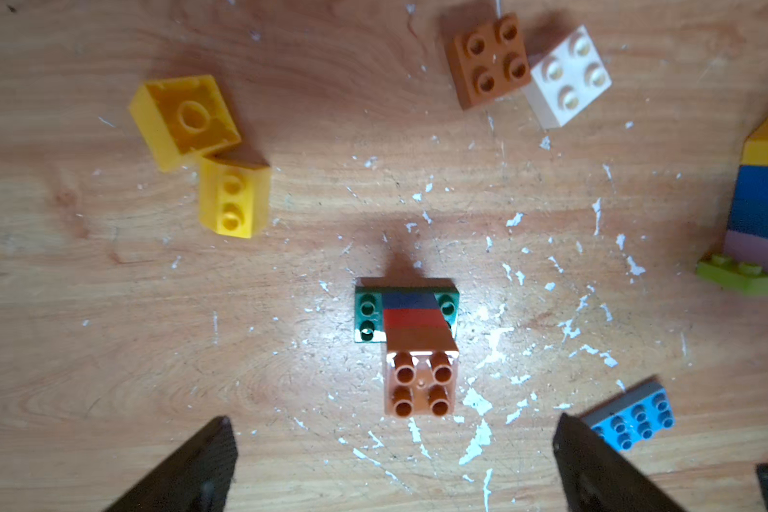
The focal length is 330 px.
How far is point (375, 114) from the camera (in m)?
0.179
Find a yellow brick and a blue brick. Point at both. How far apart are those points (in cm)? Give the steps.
Yellow brick: at (180, 111), depth: about 15.2 cm
Blue brick: at (636, 415), depth: about 22.8 cm
Difference in the image plane: about 31.9 cm
Depth difference = 22.8 - 15.2 = 7.6 cm
Distance = sqrt(difference in the image plane^2 + depth difference^2) = sqrt(31.9^2 + 7.6^2) = 32.8 cm
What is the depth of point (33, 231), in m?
0.180
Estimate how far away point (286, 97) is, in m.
0.174
